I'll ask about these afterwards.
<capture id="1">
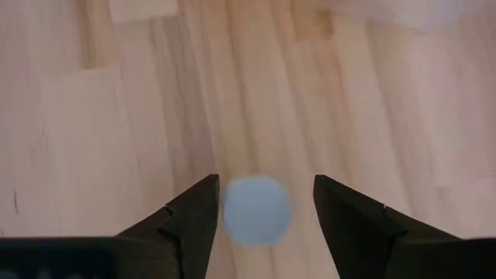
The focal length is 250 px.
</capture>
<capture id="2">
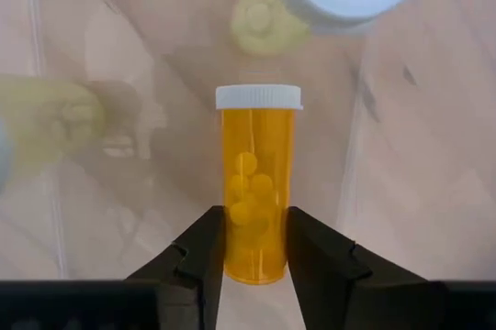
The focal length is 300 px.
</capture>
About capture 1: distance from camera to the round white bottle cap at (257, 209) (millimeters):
95
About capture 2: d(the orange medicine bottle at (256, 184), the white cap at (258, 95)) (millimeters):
27
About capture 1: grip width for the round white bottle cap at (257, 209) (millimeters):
26
